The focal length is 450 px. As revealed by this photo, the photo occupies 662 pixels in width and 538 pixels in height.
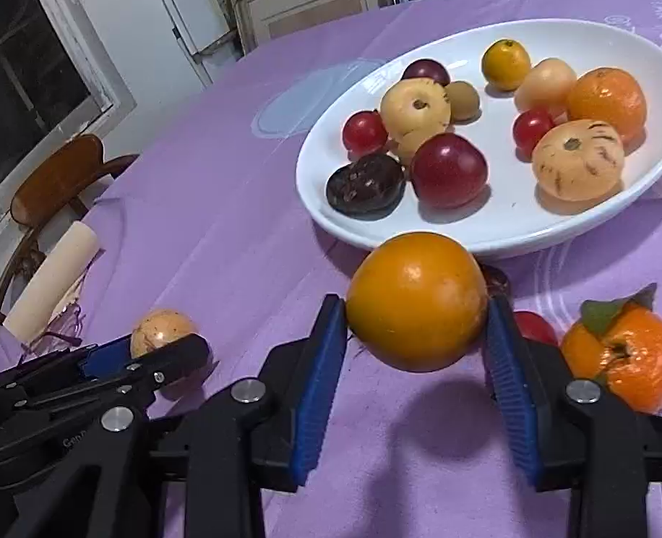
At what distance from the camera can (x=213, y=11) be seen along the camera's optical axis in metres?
1.439

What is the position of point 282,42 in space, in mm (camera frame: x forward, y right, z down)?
(712, -98, -394)

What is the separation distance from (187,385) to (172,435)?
0.612ft

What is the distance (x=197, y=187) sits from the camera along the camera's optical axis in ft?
1.409

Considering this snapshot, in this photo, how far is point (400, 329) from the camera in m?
0.109

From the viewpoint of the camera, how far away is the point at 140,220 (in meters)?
0.442

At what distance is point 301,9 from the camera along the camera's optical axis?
130.4 cm

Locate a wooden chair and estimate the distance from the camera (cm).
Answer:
(60, 185), 97.7 cm

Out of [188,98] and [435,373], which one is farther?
[188,98]

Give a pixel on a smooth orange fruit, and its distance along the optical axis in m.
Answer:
(418, 301), 0.108 m

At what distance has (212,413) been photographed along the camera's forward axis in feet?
0.251

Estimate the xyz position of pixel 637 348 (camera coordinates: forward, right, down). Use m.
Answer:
(0.115, 0.095, 0.029)

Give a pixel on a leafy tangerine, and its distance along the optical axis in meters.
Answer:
[627, 362], 0.114 meters

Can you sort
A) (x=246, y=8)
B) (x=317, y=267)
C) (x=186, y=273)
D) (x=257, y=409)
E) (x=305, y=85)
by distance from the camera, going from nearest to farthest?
(x=257, y=409) → (x=317, y=267) → (x=186, y=273) → (x=305, y=85) → (x=246, y=8)

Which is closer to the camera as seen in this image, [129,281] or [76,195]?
[129,281]

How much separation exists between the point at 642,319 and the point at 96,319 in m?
0.388

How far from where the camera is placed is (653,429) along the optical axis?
6.2cm

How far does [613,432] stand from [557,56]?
0.323 m

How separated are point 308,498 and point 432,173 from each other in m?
0.167

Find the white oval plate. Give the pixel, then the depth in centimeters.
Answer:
(660, 156), 16.5 centimeters

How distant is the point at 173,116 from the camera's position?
144.5cm
